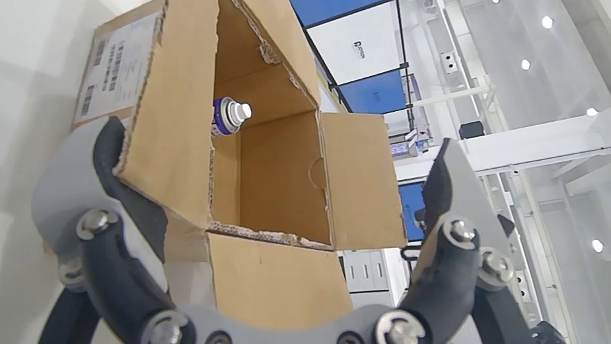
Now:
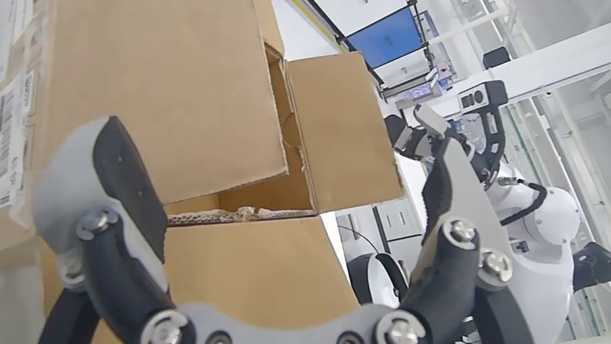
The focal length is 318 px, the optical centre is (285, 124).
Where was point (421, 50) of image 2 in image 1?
[404, 110]
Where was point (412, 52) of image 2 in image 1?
[396, 111]
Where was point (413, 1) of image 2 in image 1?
[405, 65]
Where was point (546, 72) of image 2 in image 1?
[516, 151]
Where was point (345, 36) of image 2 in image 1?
[338, 84]
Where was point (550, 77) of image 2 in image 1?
[519, 156]
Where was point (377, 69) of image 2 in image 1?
hidden
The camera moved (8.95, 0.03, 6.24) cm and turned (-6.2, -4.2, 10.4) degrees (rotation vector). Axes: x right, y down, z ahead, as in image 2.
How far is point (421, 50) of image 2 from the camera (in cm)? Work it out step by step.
Match in image 1: (404, 110)
Lens distortion: small
With the camera's turn undone = (404, 110) rotated by (6.2, 4.2, -10.4) degrees = (425, 50)
Parallax in x = 425 − 421 = 4 px, too small to triangulate
Depth by eye ≈ 525.0 cm
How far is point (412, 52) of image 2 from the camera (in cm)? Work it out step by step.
Match in image 1: (396, 111)
Lens distortion: small
With the camera's turn undone = (396, 111) rotated by (6.2, 4.2, -10.4) degrees = (417, 53)
Parallax in x = 417 − 412 = 5 px, too small to triangulate
Depth by eye ≈ 518.7 cm
